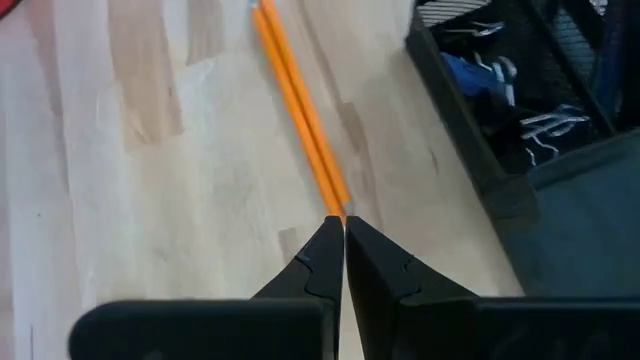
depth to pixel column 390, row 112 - 19.3 centimeters
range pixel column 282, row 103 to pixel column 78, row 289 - 16.9 centimeters
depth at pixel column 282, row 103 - 20.4 centimeters
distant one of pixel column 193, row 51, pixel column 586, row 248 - pixel column 193, row 51
